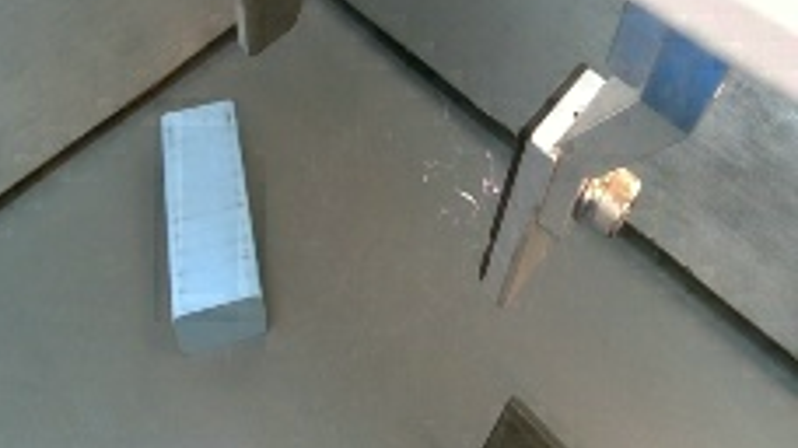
The physical width of the bar comes out to 4.0 cm.
